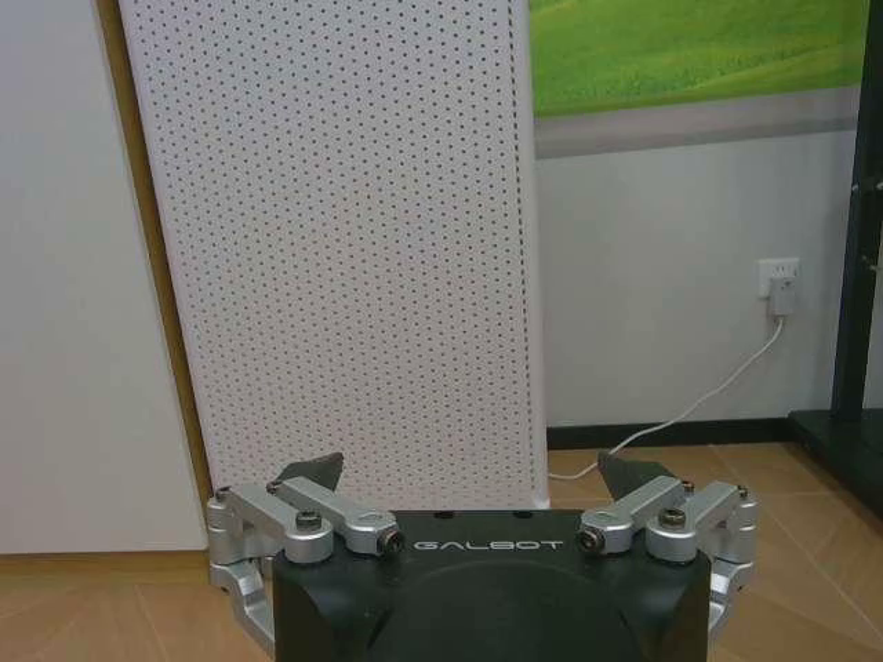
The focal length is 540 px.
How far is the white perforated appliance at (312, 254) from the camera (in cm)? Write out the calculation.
Real size ≈ 53.5 cm
Edges: (169, 261), (536, 244)
Size in pixels = sqrt((536 - 169)^2 + (261 - 244)^2) = 367 px
Depth = focal length * real size / size in pixels = 540 * 53.5 / 367 = 78.7 cm
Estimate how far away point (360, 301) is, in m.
0.79
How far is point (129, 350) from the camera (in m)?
0.83
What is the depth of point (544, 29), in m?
1.11
